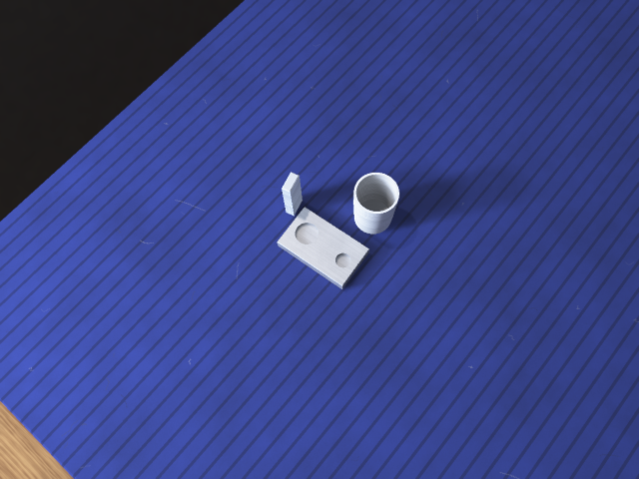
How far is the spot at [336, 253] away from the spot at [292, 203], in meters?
0.06
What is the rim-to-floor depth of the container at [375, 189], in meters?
0.05
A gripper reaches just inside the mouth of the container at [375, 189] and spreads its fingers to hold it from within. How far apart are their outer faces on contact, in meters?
0.03
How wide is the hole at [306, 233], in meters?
0.02
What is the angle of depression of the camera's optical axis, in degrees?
70
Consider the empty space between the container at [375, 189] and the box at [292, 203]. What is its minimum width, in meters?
0.05
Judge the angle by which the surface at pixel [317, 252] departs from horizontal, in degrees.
0
